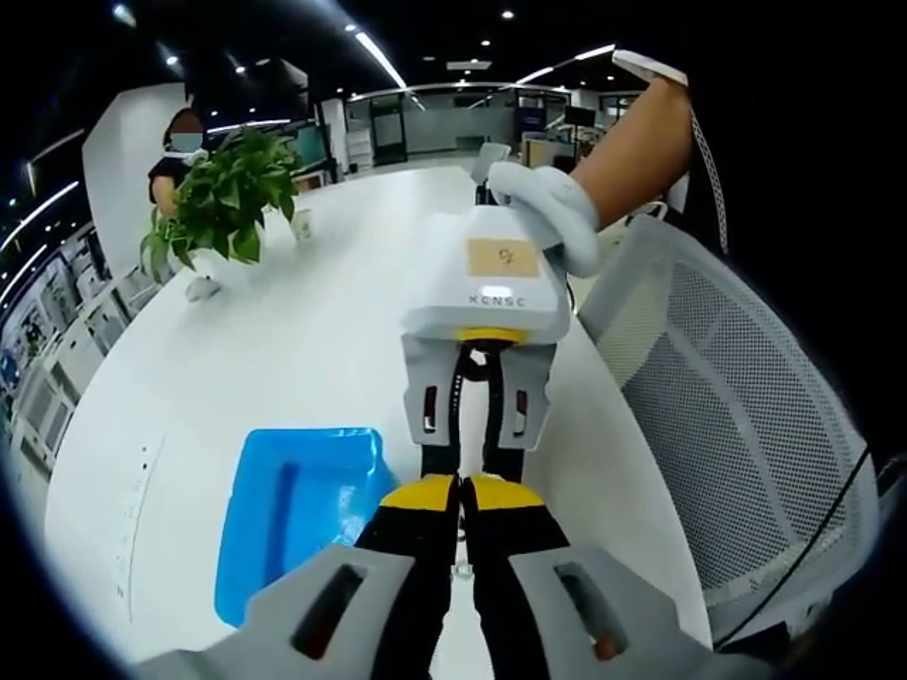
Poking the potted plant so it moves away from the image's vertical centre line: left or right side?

right

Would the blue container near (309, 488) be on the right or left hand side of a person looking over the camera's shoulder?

left

